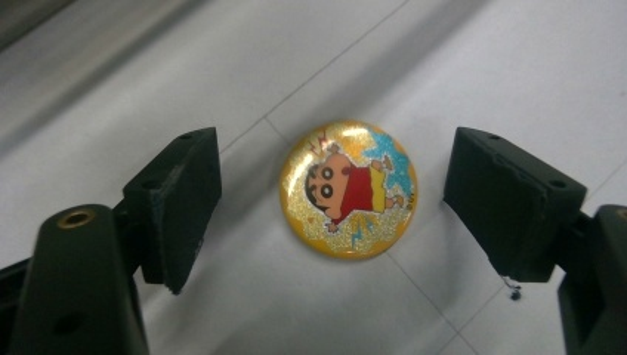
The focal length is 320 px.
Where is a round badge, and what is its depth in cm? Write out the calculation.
Pixel: (349, 187)
Opposite edges: (300, 141), (396, 237)
Size in pixels = √((396 - 300)² + (237 - 141)²) = 136 px
Real size ≈ 4.2 cm
Depth = focal length · real size / size in pixels = 320 · 4.2 / 136 = 9.9 cm
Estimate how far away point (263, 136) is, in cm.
10.7
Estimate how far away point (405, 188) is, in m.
0.100
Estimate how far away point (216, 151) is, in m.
0.094
